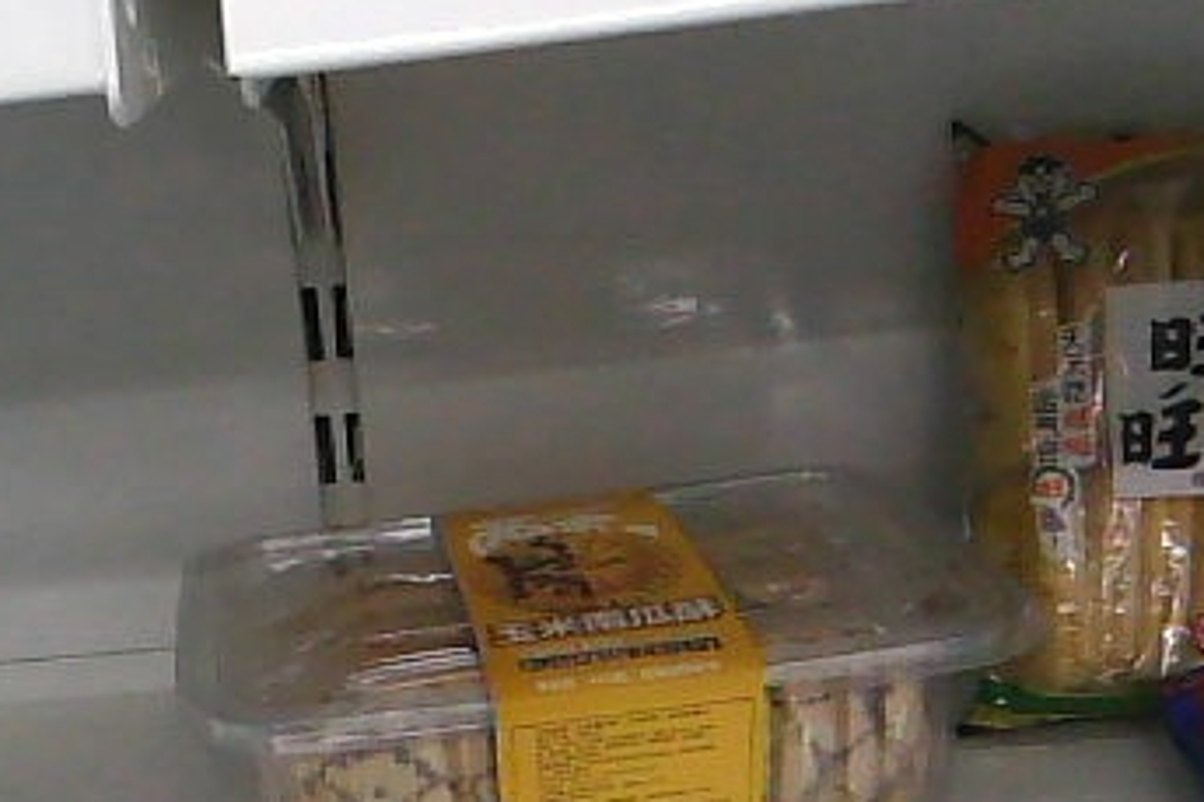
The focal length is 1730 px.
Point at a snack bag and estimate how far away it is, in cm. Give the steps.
Position in the image: (1142, 288)
Opposite edges: (1155, 136), (1180, 671)
Apparent span = √((1180 - 1155)² + (671 - 136)²) = 536 px
Real span ≈ 17.6 cm
Distance from the camera = focal length · real span / apparent span = 1730 · 17.6 / 536 = 56.8 cm
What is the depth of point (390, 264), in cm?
63.2
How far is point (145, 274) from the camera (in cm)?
63.9
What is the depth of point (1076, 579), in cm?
57.5
